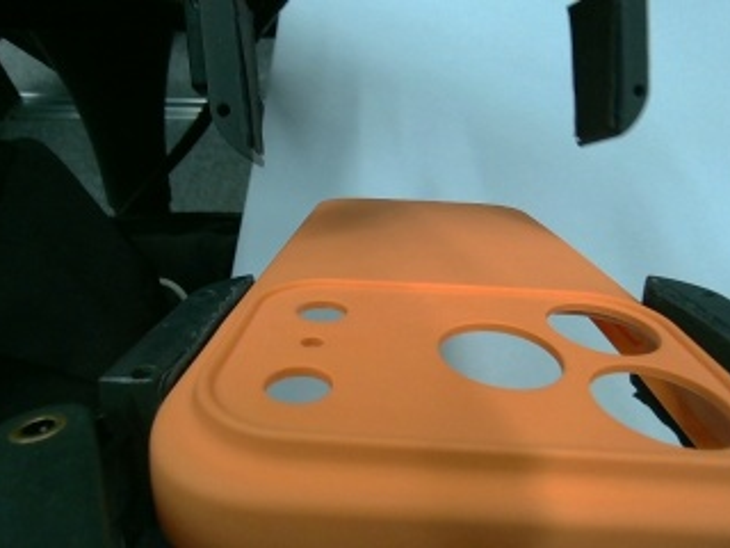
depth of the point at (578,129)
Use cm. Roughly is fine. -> The camera is 14 cm from the point at (578,129).
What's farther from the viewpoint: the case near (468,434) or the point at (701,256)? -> The point at (701,256) is further.
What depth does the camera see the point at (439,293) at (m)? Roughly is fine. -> It's about 0.08 m away.
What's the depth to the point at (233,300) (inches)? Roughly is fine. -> Somewhere near 3 in.
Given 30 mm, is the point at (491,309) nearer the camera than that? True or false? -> false
